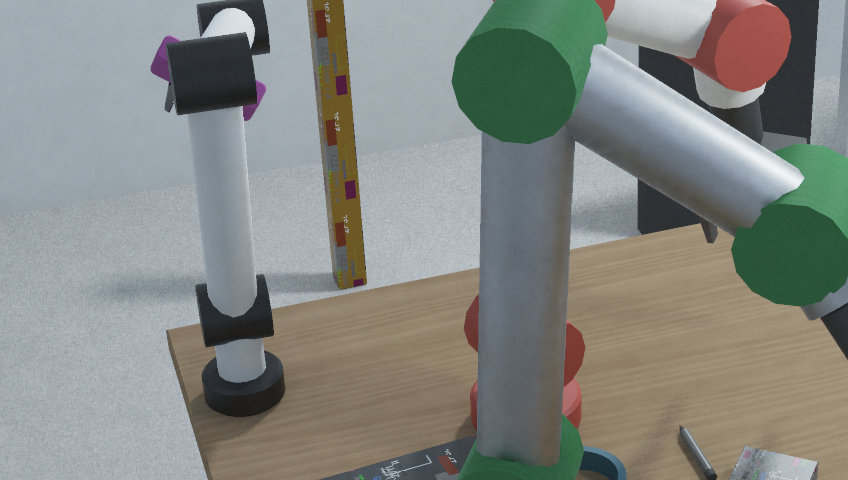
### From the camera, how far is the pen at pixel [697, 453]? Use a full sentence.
The picture puts the pen at pixel [697, 453] at a depth of 181 cm.

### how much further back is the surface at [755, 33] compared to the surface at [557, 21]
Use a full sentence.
The front-to-back separation from the surface at [557, 21] back to the surface at [755, 33] is 39 cm.

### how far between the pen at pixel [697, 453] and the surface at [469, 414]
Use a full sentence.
As the crow flies, the pen at pixel [697, 453] to the surface at [469, 414] is 25 cm.

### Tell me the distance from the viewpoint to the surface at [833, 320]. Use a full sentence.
The camera sees the surface at [833, 320] at a depth of 143 cm.

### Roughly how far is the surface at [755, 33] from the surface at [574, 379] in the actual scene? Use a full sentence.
In the real scene, the surface at [755, 33] and the surface at [574, 379] are separated by 43 cm, point to point.

